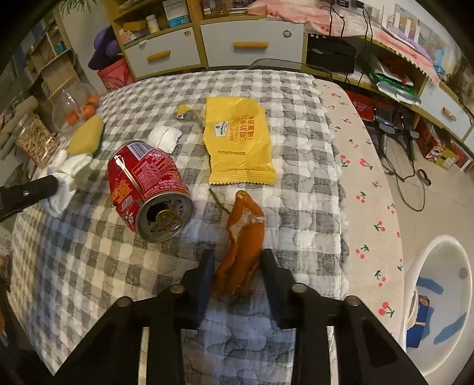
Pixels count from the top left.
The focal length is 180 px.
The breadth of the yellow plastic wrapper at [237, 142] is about 6 centimetres.
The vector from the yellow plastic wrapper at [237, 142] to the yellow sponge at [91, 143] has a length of 20 centimetres.
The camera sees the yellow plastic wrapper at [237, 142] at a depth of 16 centimetres.
